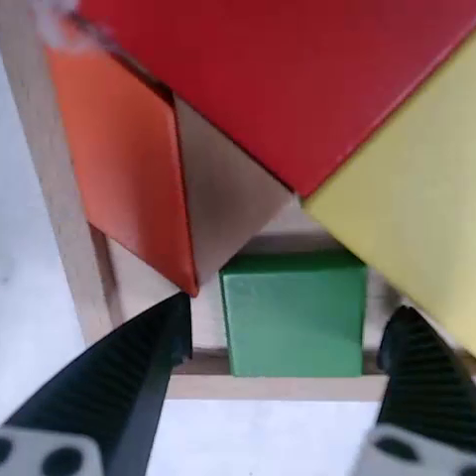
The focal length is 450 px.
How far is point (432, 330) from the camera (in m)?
0.108
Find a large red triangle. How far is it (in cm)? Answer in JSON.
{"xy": [300, 80], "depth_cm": 9.7}
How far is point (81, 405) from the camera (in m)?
0.086
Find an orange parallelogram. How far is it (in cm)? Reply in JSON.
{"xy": [127, 169], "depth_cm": 11.1}
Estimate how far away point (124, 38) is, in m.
0.094
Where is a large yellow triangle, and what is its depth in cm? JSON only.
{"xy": [419, 219], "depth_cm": 10.9}
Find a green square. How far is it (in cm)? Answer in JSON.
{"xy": [293, 312], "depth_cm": 12.6}
